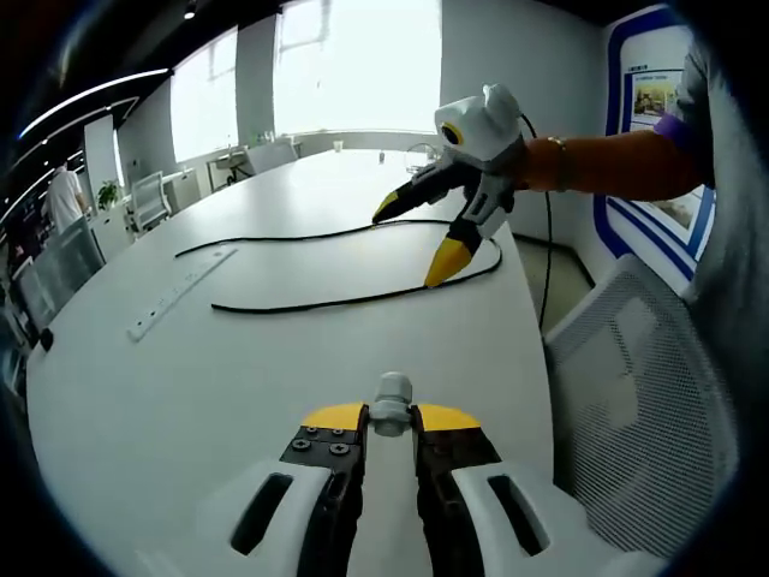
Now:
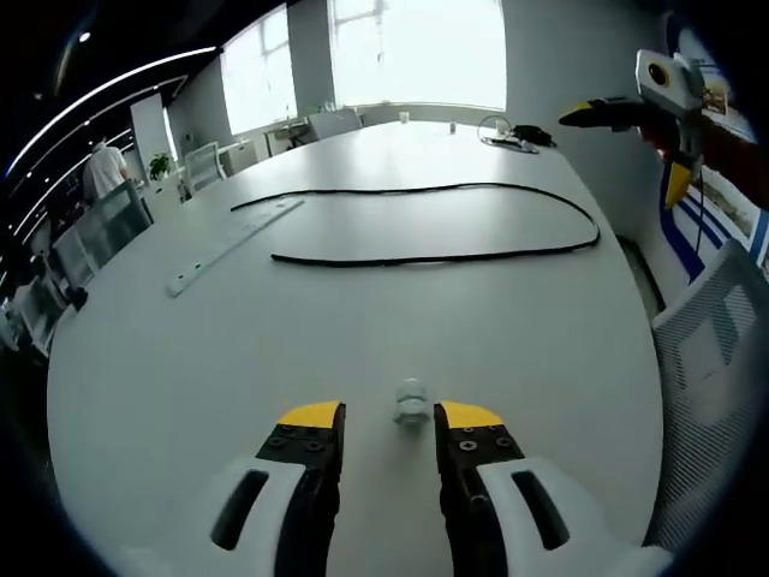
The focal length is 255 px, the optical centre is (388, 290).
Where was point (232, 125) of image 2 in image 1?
[176, 152]
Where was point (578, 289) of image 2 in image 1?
[474, 315]
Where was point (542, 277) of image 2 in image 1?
[439, 308]
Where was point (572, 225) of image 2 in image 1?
[478, 253]
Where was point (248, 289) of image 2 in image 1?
[197, 335]
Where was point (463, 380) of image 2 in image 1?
[363, 400]
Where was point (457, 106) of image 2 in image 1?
[390, 132]
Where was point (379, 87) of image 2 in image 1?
[316, 114]
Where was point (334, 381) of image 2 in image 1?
[268, 407]
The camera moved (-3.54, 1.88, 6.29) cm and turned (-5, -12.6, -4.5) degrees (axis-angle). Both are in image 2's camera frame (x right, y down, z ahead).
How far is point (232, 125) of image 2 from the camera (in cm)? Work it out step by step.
In image 1: (176, 152)
Lens distortion: too large to triangulate
Depth by eye ≈ 335.2 cm
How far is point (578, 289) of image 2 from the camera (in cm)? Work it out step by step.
In image 1: (474, 315)
Lens distortion: too large to triangulate
Depth by eye ≈ 23.2 cm
